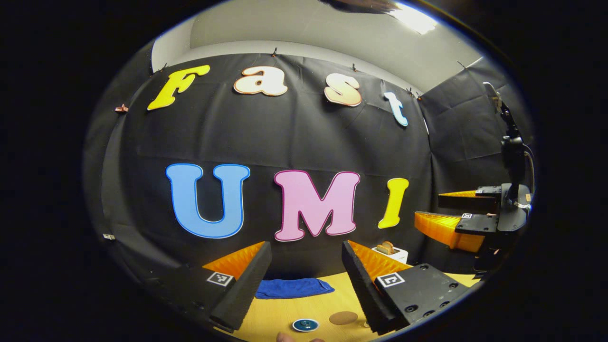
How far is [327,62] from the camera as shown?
0.657 metres

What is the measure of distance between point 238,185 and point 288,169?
0.617ft

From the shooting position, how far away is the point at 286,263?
52.3 cm

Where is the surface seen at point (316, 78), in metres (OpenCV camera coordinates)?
(0.060, -0.537, 0.620)

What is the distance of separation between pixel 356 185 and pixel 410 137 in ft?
1.584

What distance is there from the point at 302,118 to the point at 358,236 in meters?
0.636

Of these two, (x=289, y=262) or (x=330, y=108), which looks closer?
(x=289, y=262)

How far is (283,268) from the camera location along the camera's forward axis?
0.521 m

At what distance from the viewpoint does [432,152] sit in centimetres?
69.9

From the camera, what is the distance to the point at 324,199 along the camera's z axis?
1.871 feet

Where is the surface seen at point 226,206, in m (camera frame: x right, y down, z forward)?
(-0.264, 0.133, 0.456)

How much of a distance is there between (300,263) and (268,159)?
1.674 ft

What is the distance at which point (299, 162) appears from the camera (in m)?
0.561

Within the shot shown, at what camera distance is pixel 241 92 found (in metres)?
0.522

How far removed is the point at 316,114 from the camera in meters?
0.598

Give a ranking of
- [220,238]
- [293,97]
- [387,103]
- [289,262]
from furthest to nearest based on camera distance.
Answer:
1. [387,103]
2. [293,97]
3. [289,262]
4. [220,238]

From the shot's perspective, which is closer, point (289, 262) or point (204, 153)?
point (204, 153)

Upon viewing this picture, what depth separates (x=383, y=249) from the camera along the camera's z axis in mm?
551

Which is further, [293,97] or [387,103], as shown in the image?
[387,103]

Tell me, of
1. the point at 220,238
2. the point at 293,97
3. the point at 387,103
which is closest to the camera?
the point at 220,238

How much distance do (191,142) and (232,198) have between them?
11.45 inches

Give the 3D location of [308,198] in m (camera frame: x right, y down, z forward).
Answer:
(0.015, 0.111, 0.554)

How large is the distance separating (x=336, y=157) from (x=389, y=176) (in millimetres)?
289
